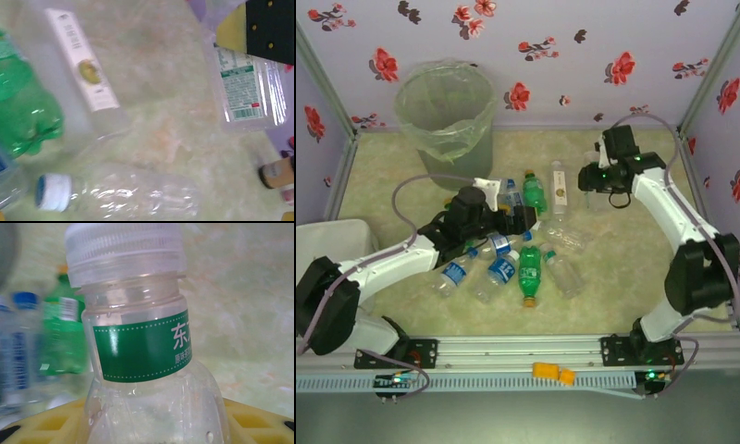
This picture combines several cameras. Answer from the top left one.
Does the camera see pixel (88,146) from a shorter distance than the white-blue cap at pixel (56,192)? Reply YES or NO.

NO

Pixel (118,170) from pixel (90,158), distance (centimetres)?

4

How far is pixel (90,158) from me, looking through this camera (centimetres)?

30

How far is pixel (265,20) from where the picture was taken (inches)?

7

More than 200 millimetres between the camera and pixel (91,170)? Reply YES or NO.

YES

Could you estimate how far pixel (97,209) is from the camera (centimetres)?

23

